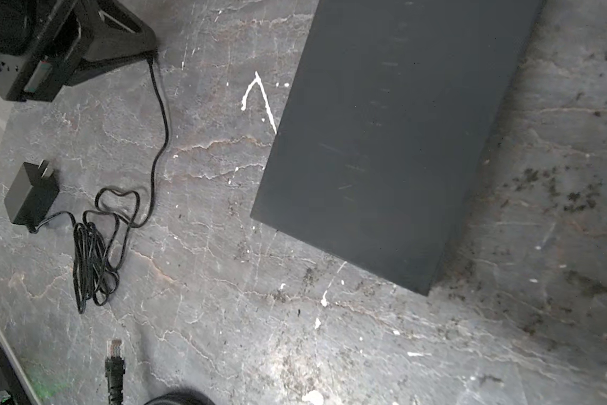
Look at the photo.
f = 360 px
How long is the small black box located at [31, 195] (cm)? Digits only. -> 6.5
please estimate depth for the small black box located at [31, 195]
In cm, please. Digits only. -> 34.6
